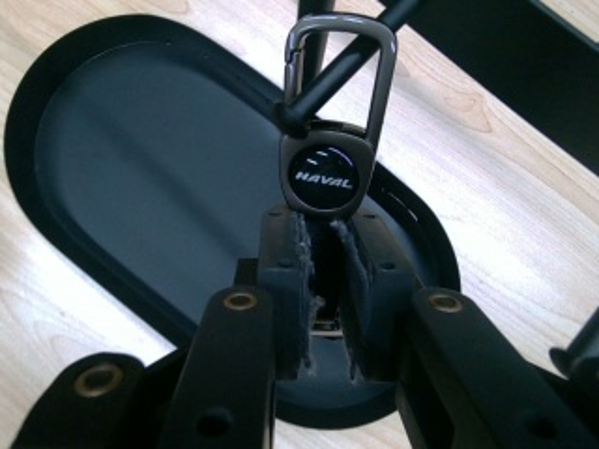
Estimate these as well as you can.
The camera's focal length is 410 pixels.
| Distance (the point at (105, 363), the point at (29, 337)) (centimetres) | 24.2 |
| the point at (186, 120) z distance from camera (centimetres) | 26.5 |
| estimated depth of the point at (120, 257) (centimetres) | 25.6 |
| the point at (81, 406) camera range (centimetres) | 5.2 |
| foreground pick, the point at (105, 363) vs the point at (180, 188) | point at (105, 363) |
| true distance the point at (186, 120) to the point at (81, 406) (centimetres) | 23.6 |
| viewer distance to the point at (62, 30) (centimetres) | 26.9 |
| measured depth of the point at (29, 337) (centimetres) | 25.0 |
